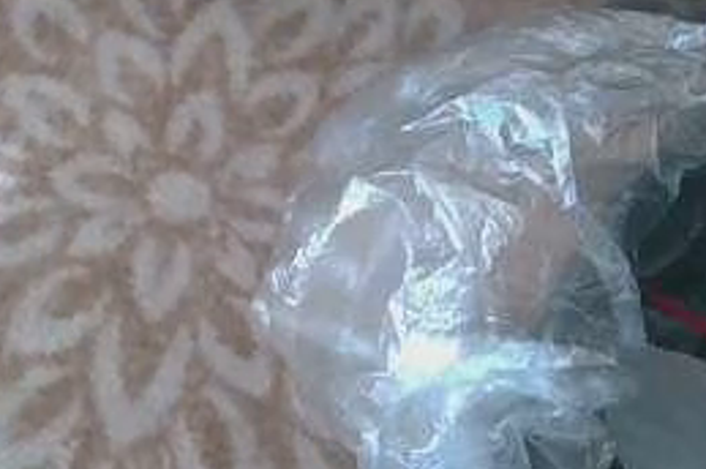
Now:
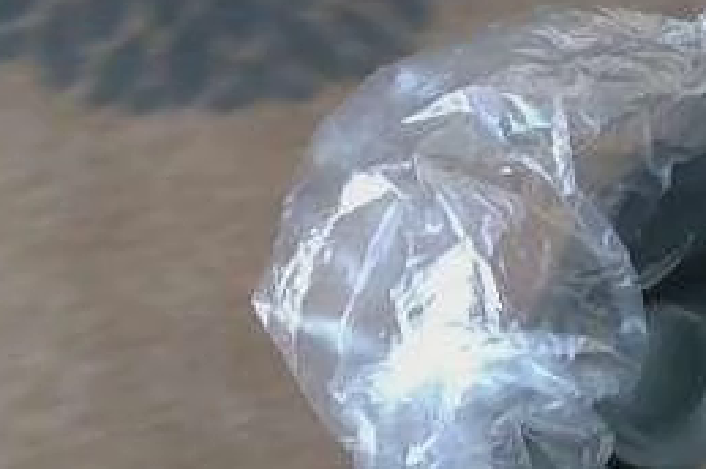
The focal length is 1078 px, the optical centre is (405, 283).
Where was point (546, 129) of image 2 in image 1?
moved
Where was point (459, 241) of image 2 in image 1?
moved
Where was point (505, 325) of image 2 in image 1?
moved
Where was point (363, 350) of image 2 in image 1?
moved
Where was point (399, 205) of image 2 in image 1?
moved
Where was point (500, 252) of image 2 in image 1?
moved
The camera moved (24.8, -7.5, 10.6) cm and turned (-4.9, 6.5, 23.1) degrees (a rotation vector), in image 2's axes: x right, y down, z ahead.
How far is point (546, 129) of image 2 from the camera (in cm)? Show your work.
In image 1: it moved, so can't triangulate
Estimated depth: about 15.6 cm
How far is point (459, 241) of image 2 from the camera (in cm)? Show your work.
In image 1: it moved, so can't triangulate
Estimated depth: about 15.0 cm
